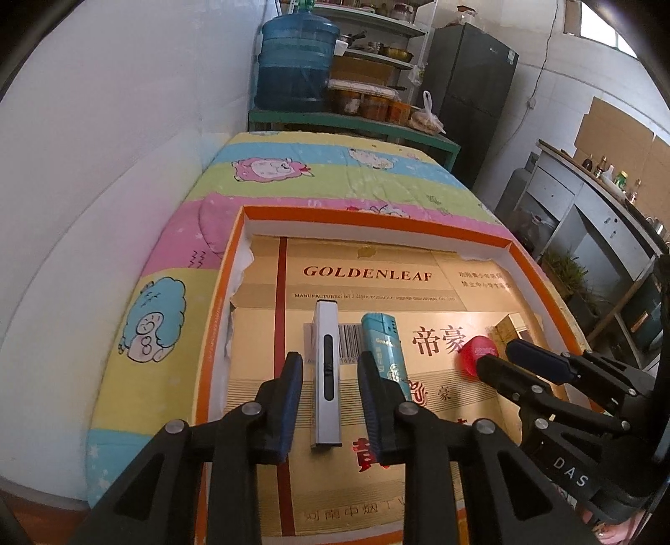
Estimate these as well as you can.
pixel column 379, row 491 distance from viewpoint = 0.10 meters
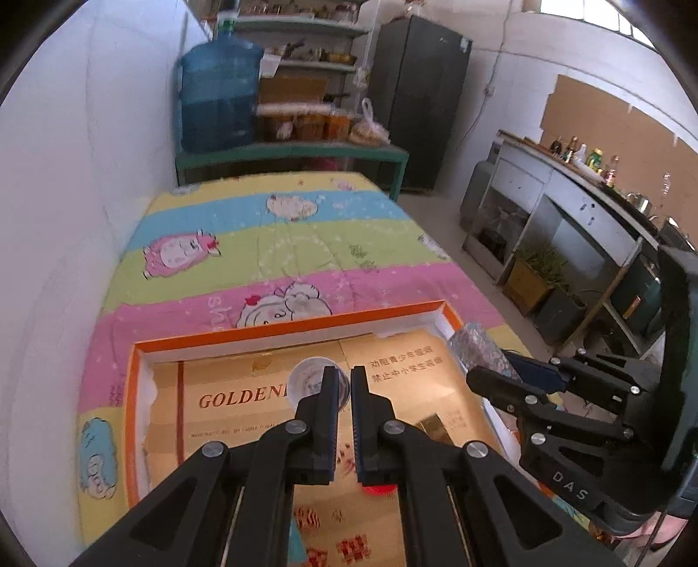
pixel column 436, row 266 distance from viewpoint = 0.37 meters
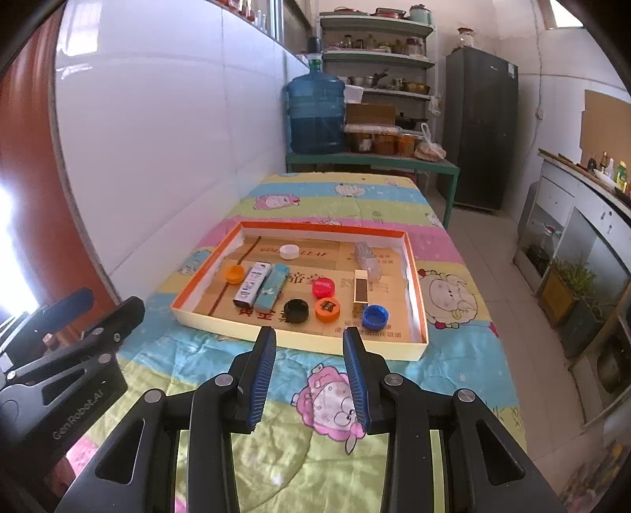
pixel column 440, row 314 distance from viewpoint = 0.28 meters
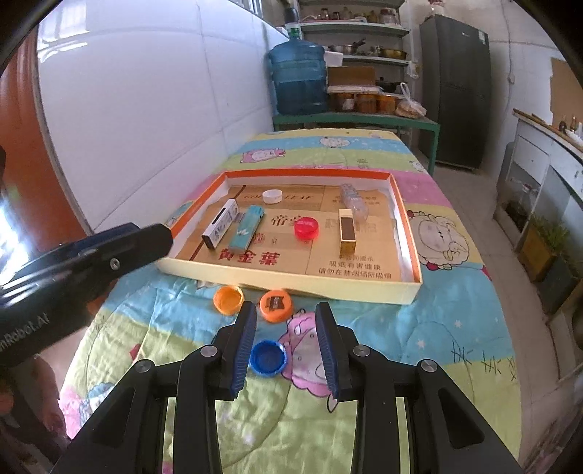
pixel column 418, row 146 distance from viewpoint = 1.89 meters
